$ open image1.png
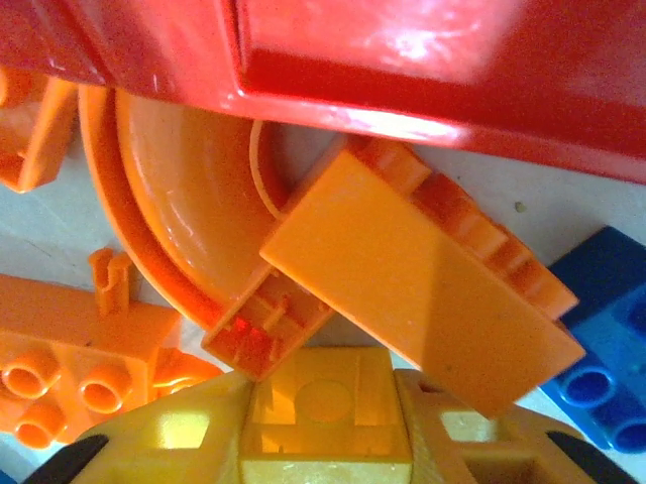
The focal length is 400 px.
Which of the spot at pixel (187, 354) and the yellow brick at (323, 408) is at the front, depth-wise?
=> That would be the yellow brick at (323, 408).
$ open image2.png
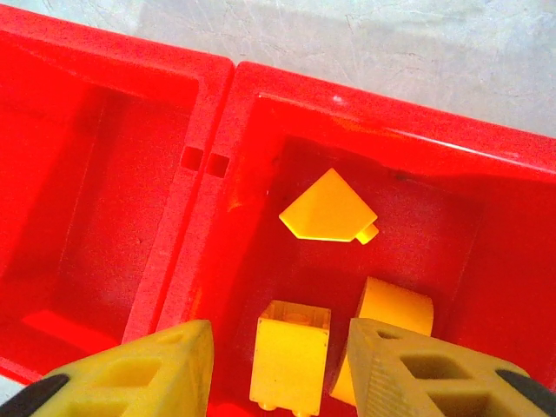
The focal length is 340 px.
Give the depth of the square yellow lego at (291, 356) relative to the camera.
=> I'd say 148 millimetres.
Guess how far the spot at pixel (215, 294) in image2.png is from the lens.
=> I'd estimate 133 millimetres.
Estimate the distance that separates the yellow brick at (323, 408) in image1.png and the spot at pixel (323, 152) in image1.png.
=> About 48 millimetres.
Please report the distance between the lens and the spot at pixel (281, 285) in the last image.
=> The camera is 181 millimetres from the spot at pixel (281, 285) in the last image.
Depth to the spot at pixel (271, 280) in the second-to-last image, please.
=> Approximately 71 millimetres.
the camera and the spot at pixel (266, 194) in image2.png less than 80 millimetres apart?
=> Nope
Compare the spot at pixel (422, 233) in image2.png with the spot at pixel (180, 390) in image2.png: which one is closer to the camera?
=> The spot at pixel (180, 390) in image2.png is nearer the lens.
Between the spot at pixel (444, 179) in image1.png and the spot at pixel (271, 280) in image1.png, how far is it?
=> About 34 millimetres.
